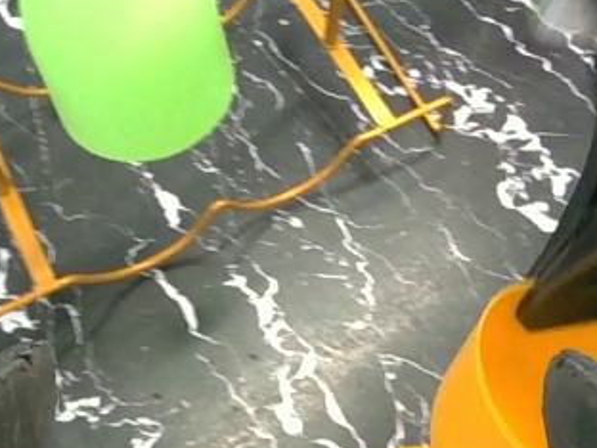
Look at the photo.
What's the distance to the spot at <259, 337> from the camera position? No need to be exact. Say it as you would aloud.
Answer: five hundred twenty millimetres
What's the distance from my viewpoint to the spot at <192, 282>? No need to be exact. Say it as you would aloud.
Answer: five hundred thirty-four millimetres
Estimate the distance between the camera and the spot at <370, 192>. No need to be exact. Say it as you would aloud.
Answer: five hundred sixty-seven millimetres
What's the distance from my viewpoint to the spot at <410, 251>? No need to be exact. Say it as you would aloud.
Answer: five hundred fifty millimetres
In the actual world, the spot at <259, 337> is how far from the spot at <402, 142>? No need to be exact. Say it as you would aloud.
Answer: one hundred seventy-four millimetres
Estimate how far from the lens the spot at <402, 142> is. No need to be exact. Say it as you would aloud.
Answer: five hundred eighty-four millimetres
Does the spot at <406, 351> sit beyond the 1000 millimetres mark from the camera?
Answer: nope
